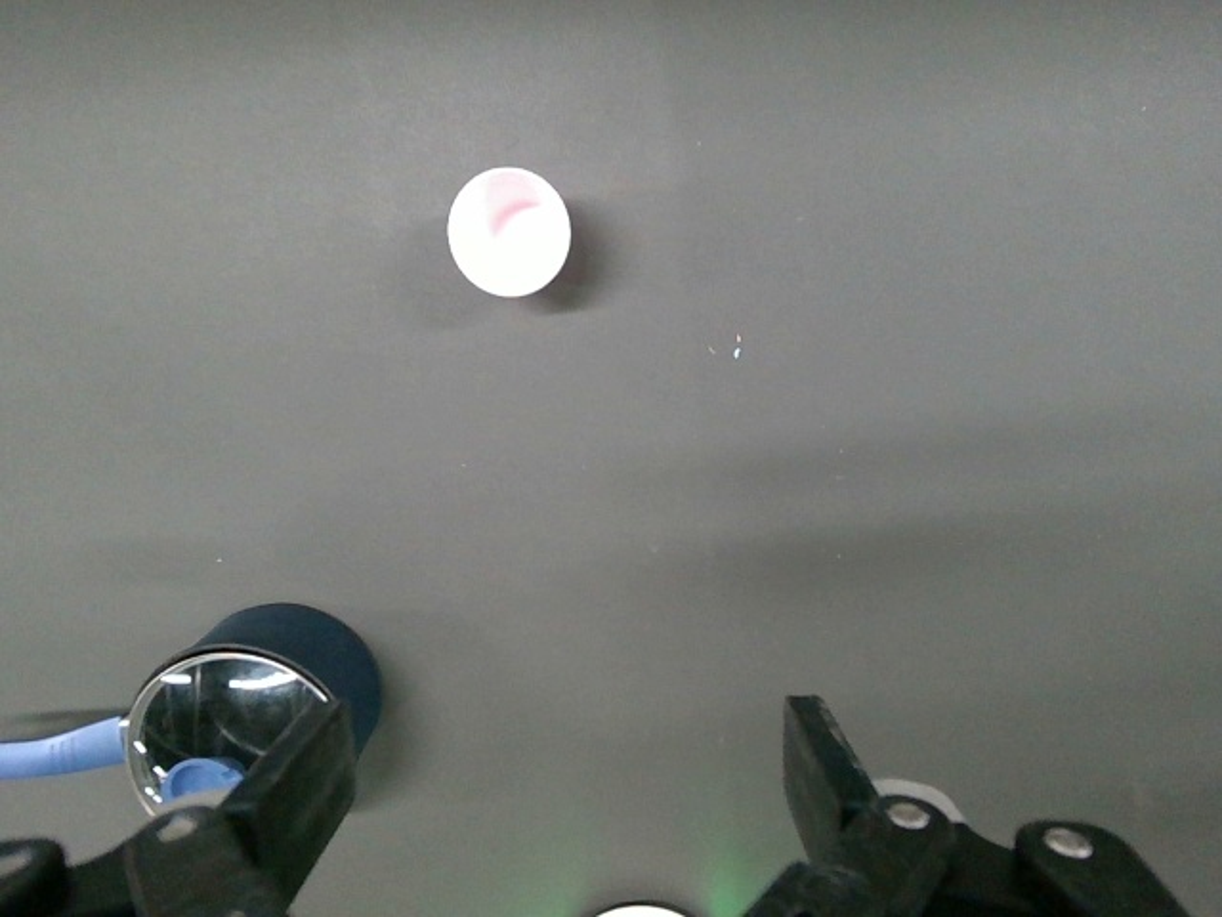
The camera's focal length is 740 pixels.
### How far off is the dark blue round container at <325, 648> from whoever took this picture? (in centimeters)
58.3 centimeters, roughly.

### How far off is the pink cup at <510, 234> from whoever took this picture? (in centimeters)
49.2 centimeters, roughly.

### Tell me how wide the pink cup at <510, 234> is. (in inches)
I'd say 3.3 inches.

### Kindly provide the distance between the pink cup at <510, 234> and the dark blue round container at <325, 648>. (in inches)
~13.8 inches

